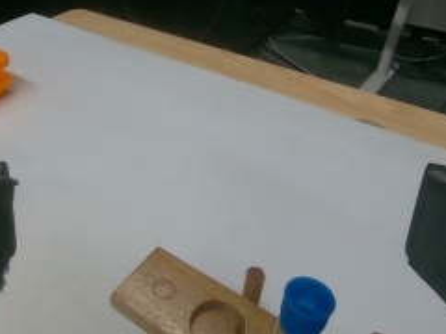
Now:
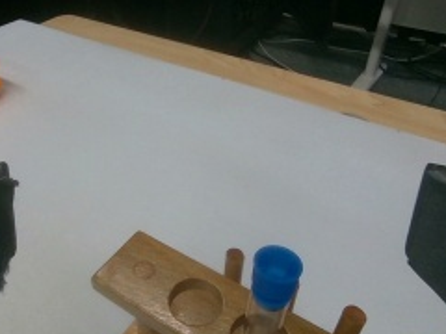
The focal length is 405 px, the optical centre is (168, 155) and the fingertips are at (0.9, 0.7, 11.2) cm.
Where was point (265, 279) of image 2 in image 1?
[296, 313]
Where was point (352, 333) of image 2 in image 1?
out of view
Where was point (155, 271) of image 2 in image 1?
[175, 291]
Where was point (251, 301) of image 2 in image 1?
[278, 330]
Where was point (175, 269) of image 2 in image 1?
[196, 290]
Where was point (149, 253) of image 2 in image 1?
[169, 271]
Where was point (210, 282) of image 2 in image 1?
[232, 305]
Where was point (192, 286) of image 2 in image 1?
[212, 307]
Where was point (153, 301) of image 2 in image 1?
[174, 323]
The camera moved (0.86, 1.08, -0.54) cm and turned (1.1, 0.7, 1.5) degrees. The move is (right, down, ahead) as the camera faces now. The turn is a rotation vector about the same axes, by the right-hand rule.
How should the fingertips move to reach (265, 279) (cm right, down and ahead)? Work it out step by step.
Same point in image 1: (296, 313)
Lens distortion: small
Without the rotation = (296, 313) rotated by (-1.1, -0.7, -1.5) degrees = (296, 318)
Disparity in y = 318 − 279 = 39 px
Pixels from centre = 318 − 155 = 163 px
Depth = (focal length × move down − pixels from centre × move ahead) / disparity = (405 × 1.08 − 163 × (-0.54)) / 39 = (437.4 − (-88.02)) / 39 = 525.42 / 39 = 13.5 cm
Right of the camera = (x − centre x) × depth / focal length = (265 − 168) × 13.5 / 405 = 3.2 cm
Down from the camera = (y − centre y) × depth / focal length = (279 − 155) × 13.5 / 405 = 4.1 cm
Offset = (right, down, depth) − fingertips = (3.2, 4.1, 13.5) − (0.9, 0.7, 11.2) = (2.3, 3.4, 2.3) cm
Is that point where the fingertips would close? no
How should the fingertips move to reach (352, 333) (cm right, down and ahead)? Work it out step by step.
Same point in image 1: out of view, so can't triangulate
Estimated depth ≈ 17.5 cm
Right of the camera = (x − centre x) × depth / focal length = (352 − 168) × 17.5 / 405 = 8.0 cm
Down from the camera = (y − centre y) × depth / focal length = (333 − 155) × 17.5 / 405 = 7.7 cm
Offset = (right, down, depth) − fingertips = (8.0, 7.7, 17.5) − (0.9, 0.7, 11.2) = (7.1, 7.0, 6.3) cm
Is that point where the fingertips would close? no
